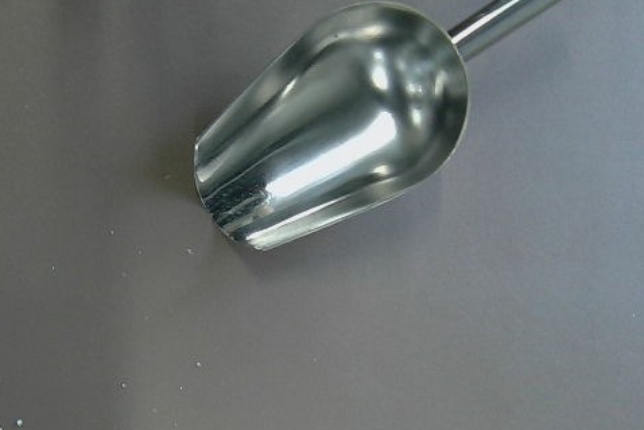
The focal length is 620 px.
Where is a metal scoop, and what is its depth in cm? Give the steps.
Pixel: (336, 121)
Endpoints: (341, 10), (456, 144)
Apparent size = sqrt((456 - 341)^2 + (144 - 10)^2) = 177 px
True size ≈ 9.0 cm
Depth = focal length * true size / apparent size = 620 * 9.0 / 177 = 31.5 cm
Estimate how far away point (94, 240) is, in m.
0.345
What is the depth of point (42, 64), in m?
0.345
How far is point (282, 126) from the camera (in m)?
0.324
